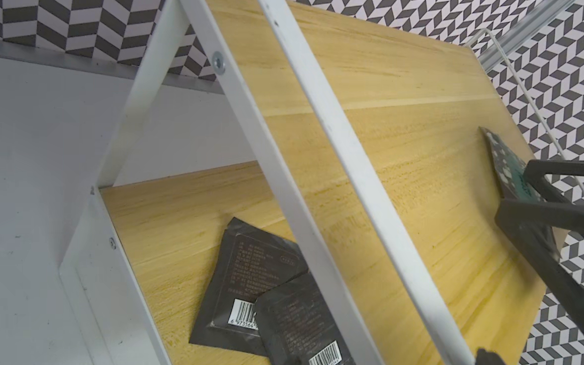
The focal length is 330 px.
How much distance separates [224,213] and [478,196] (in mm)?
201

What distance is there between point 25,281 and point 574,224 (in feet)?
1.459

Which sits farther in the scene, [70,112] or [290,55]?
[70,112]

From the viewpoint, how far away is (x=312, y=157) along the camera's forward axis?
0.129m

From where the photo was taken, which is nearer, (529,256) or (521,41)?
(529,256)

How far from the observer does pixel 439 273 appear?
141 mm

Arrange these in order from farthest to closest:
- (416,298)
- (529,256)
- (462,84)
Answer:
(462,84) → (529,256) → (416,298)

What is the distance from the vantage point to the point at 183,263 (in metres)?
0.267

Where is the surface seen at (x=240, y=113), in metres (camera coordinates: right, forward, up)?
(-0.018, 0.130, 0.024)

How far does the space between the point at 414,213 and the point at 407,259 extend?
0.186ft

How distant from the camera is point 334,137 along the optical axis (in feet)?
0.345

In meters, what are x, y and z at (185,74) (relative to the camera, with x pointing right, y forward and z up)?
(-0.156, 0.556, 0.156)

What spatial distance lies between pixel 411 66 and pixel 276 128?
13.9 cm

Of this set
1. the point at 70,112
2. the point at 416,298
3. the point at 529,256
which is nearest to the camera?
the point at 416,298

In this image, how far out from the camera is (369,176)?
0.344 ft

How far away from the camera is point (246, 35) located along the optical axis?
13.7cm

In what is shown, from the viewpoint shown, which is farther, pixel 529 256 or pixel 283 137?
pixel 529 256

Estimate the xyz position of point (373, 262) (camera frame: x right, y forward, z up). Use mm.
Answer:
(31, 124, -28)

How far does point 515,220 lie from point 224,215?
0.220 metres

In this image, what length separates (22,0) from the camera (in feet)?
1.359

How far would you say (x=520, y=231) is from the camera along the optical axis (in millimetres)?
177

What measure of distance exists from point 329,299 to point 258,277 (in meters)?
0.172

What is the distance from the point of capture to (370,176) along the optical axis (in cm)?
10.5
